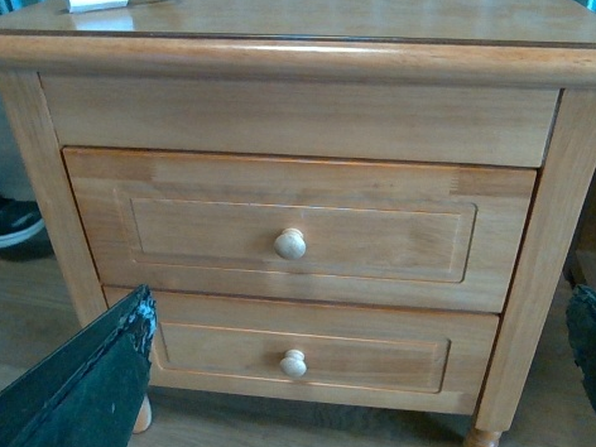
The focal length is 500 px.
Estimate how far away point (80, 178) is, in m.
0.41
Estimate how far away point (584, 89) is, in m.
0.33
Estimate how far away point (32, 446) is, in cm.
6.2
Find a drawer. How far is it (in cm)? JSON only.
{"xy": [392, 234], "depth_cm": 40.8}
